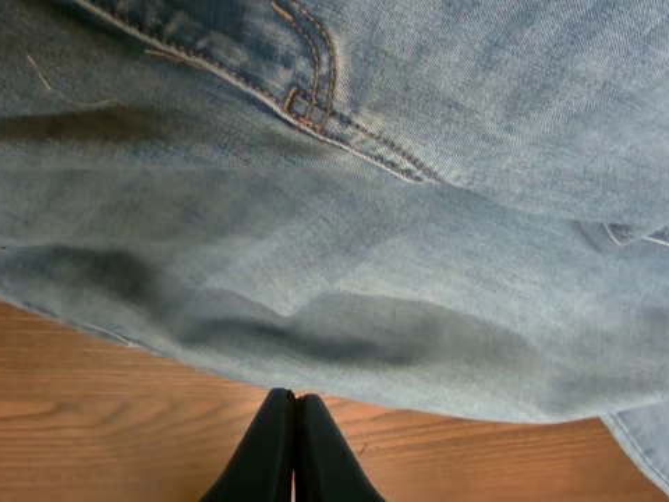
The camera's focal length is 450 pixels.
Would you say pixel <353, 339> or pixel <560, 36> is farther from the camera?

pixel <353, 339>

From the camera, how far is pixel <131, 377>? (Unit: inches) Number only.

10.4

is the camera less than 9.9 inches away from pixel <634, 455>
Yes or no?

No

